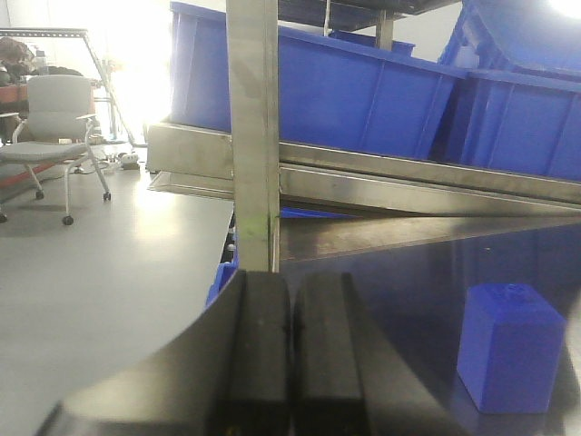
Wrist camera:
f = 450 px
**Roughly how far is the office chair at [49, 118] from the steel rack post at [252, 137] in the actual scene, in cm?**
Best guess: 294.3 cm.

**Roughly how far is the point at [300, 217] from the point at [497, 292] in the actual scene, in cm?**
Best guess: 37.4 cm.

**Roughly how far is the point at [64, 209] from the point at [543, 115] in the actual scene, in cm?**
Best guess: 270.5 cm.

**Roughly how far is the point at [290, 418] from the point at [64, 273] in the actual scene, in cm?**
Best guess: 214.1 cm.

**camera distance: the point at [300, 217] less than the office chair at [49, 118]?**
yes

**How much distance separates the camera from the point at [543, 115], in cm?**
About 68.5 cm.

